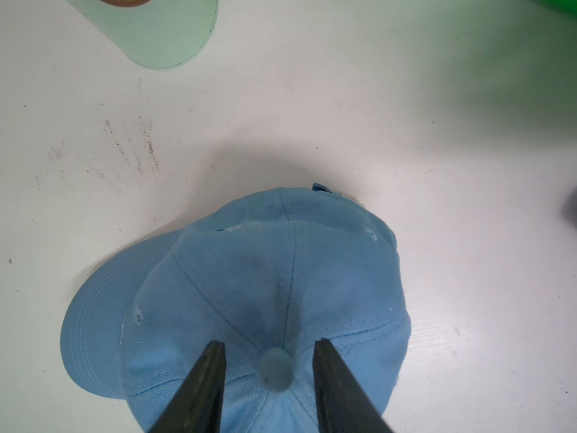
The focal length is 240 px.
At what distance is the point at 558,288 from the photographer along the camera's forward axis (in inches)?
8.42

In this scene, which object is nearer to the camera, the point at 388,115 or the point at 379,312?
the point at 379,312

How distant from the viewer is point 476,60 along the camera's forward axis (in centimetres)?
20.7

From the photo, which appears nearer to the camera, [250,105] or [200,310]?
[200,310]

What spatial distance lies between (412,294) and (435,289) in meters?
0.019

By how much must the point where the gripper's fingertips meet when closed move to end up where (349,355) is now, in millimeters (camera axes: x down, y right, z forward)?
(12, 36, 22)

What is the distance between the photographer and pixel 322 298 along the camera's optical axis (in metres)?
0.113

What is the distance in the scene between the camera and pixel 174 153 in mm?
218

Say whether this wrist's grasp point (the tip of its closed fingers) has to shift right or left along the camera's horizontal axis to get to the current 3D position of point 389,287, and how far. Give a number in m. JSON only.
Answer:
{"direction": "right", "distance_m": 0.059}

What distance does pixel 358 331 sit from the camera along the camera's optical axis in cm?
11.7

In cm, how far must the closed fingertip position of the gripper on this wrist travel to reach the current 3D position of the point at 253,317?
1.6

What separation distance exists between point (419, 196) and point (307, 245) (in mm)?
141

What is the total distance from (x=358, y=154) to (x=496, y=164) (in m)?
0.109

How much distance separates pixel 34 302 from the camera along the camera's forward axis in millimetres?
229

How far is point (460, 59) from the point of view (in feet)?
0.681

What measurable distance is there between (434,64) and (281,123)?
13.2cm

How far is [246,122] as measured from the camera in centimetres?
21.5

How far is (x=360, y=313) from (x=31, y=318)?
1.060 ft

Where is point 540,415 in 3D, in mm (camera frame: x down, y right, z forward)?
(153, 207, 220)

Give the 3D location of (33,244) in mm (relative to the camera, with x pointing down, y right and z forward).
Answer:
(27, -259, 226)

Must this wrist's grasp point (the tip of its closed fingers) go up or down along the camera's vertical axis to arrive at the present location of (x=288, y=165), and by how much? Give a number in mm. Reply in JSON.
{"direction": "up", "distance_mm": 92}

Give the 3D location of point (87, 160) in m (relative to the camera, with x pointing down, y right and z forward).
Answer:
(-0.051, -0.196, 0.221)

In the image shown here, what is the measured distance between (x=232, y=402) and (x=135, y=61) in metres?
0.259

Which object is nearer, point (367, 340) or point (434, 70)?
point (367, 340)

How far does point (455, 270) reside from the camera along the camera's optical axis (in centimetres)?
21.5
